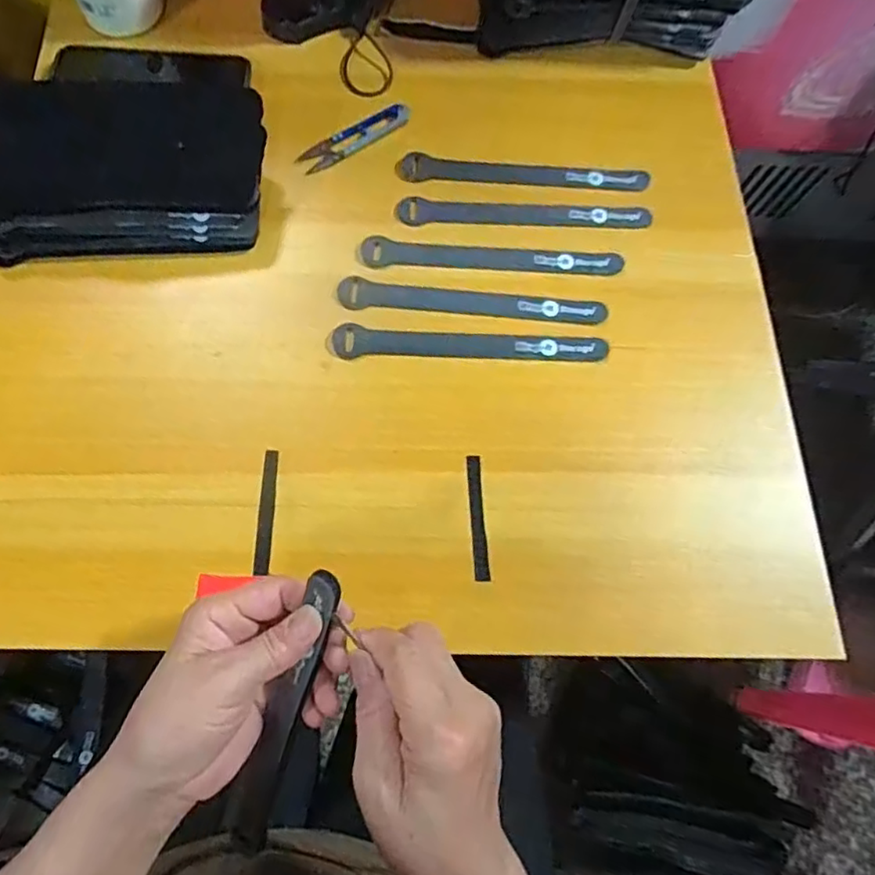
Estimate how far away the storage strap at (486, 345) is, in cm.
44.1
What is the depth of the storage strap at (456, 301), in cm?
45.2
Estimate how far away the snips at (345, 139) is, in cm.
49.6
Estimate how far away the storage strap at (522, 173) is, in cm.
49.2
